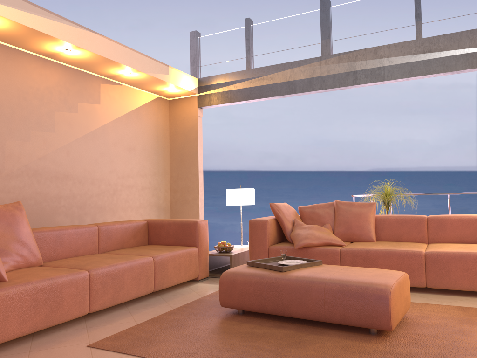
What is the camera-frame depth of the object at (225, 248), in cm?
483.3
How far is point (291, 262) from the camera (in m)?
3.29
